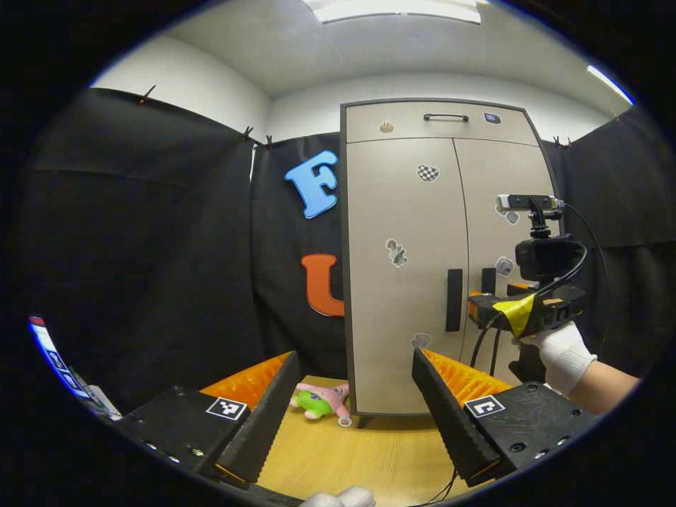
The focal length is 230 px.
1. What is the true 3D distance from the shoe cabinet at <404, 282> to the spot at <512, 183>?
~36.4 centimetres
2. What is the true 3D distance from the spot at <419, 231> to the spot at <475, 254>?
~13.4 centimetres
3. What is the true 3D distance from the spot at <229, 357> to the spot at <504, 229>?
~103.6 centimetres
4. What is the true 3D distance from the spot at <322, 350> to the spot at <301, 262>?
~44.9 centimetres
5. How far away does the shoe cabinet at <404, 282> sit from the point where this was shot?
~44.4 centimetres
